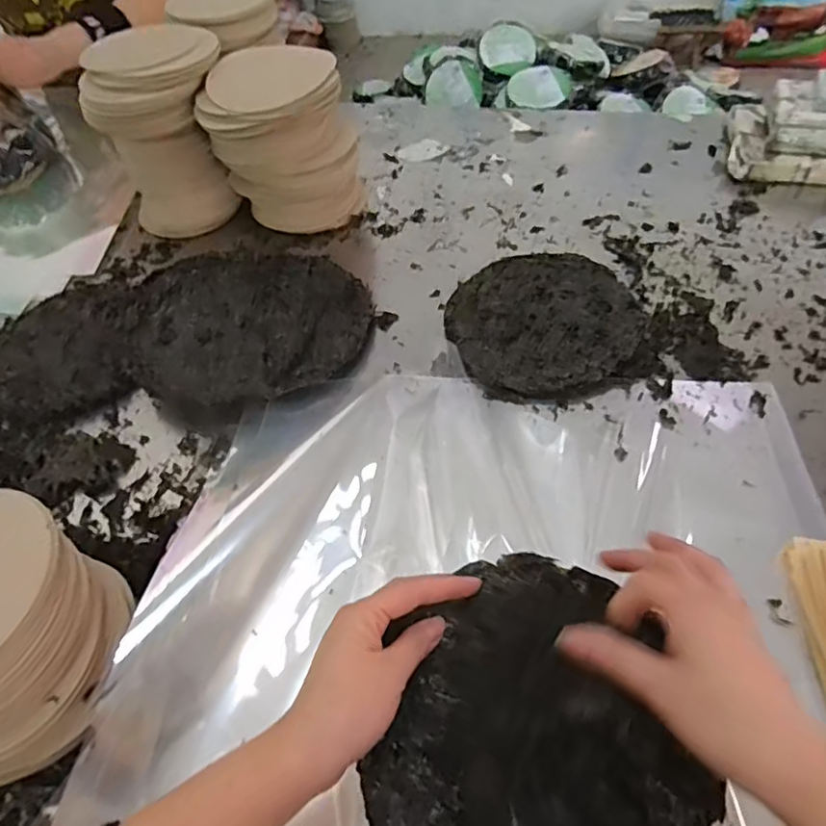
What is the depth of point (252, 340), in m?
0.617
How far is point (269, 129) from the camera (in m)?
0.657
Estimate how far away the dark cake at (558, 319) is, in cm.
62.2
